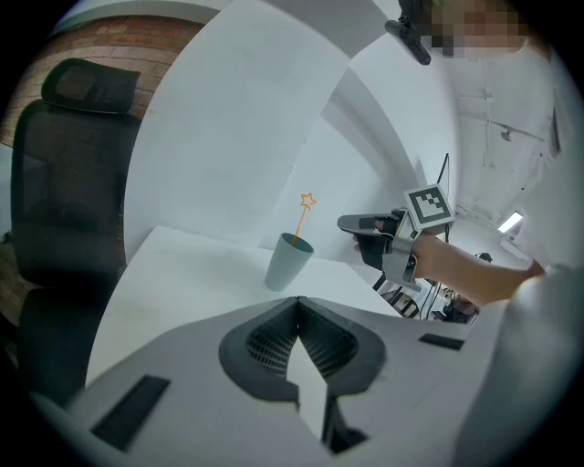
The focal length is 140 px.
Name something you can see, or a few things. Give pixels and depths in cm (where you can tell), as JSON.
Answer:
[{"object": "black office chair", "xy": [78, 181]}, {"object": "teal cup", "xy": [288, 261], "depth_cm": 25.9}]

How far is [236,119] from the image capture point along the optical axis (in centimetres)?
25.5

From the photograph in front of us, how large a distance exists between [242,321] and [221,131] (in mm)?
367

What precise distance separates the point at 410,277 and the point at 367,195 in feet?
2.463

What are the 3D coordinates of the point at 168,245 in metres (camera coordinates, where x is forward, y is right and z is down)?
(0.245, -0.276, 0.029)

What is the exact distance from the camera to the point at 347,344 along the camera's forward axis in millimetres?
58

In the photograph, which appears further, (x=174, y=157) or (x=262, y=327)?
(x=174, y=157)

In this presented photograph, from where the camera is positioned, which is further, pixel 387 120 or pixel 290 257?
pixel 387 120

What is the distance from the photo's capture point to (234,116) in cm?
24.8

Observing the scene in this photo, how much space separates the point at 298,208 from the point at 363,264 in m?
0.911

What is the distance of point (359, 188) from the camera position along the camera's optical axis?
733mm

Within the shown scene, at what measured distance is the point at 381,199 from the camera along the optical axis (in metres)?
0.865

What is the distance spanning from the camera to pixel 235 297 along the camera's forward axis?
232 mm

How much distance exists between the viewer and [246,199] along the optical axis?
35.4 cm

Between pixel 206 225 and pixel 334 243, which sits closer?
pixel 206 225

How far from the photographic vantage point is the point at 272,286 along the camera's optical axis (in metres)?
0.288

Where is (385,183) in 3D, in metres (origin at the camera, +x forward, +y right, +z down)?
(0.812, 0.636, -0.337)

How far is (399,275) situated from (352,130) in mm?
692
